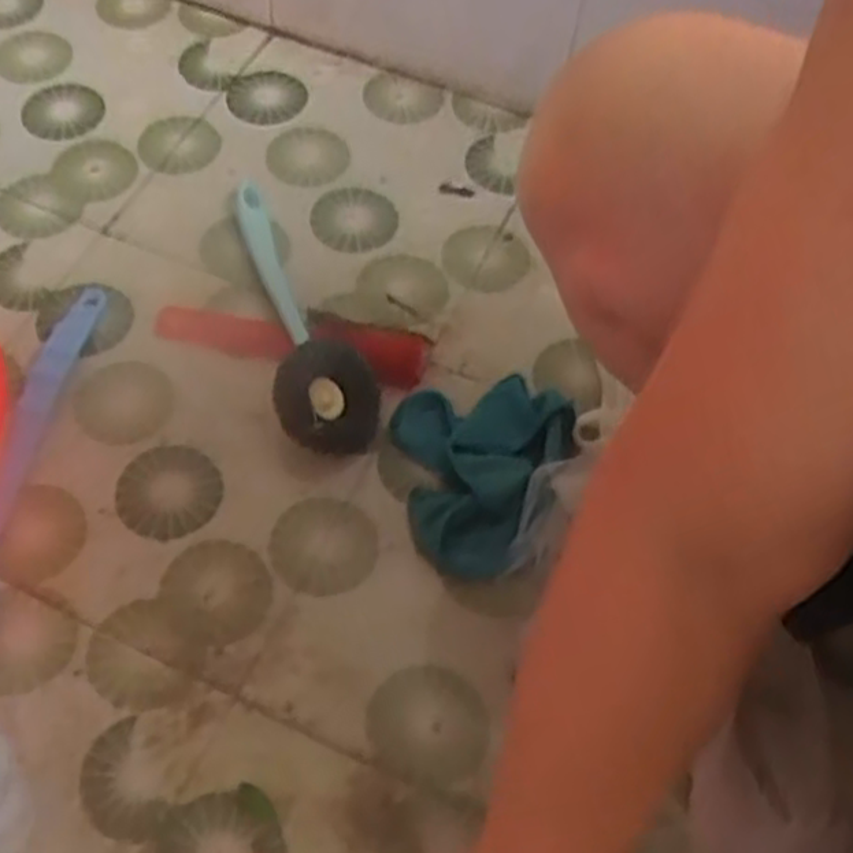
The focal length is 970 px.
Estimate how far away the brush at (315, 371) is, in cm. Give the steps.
Edges: (253, 185), (306, 449)
Real span parallel to the image plane ≈ 20.8 cm
Span in pixels = sqrt((306 - 253)^2 + (449 - 185)^2) = 269 px
Distance = focal length * real span / span in pixels = 970 * 20.8 / 269 = 75.0 cm
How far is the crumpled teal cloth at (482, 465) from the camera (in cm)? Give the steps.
Edges: (499, 381), (497, 577)
Real span parallel to the image plane ≈ 13.8 cm
Span in pixels = sqrt((499 - 497)^2 + (577 - 381)^2) = 196 px
Distance = focal length * real span / span in pixels = 970 * 13.8 / 196 = 68.3 cm
